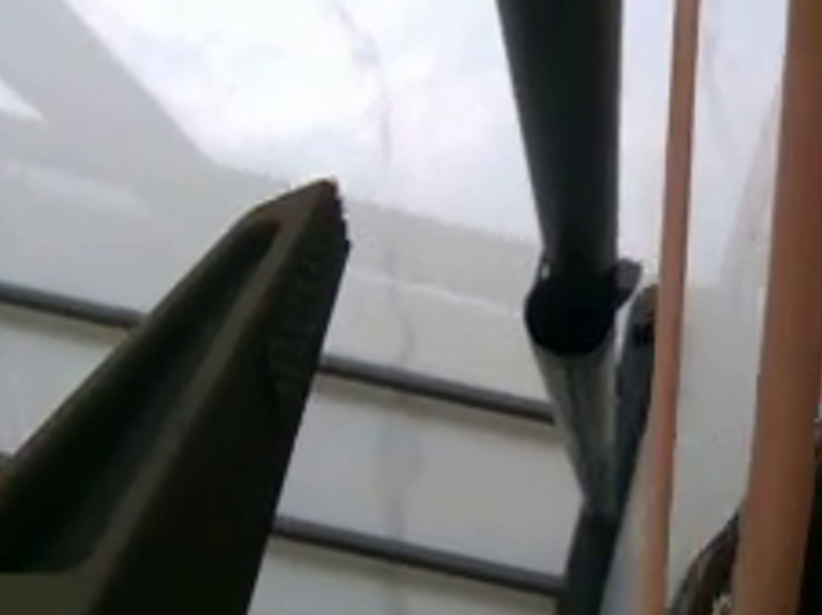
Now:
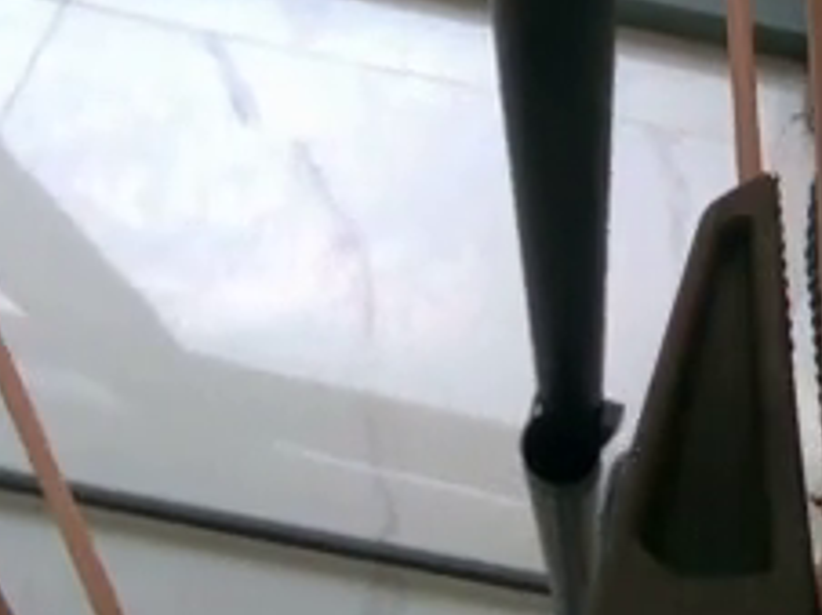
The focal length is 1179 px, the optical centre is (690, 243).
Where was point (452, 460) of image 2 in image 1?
[473, 277]
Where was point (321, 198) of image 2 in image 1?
[336, 11]
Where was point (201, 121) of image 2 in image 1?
out of view
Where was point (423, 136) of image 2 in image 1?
out of view
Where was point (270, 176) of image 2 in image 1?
out of view
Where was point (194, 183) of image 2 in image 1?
out of view
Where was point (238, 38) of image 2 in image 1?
out of view
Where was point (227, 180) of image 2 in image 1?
out of view
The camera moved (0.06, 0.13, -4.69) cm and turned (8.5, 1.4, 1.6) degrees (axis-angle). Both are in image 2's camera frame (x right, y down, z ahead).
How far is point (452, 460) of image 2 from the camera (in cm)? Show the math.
In image 1: (473, 277)
Lens distortion: small
Without the rotation = (473, 277) rotated by (-8.5, -1.4, -1.6) degrees = (443, 461)
Parallax in x = 443 - 452 = -9 px, too small to triangulate
Estimated depth ≈ 112.0 cm
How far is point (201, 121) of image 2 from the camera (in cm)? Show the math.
In image 1: out of view, so can't triangulate
Estimated depth ≈ 118.7 cm
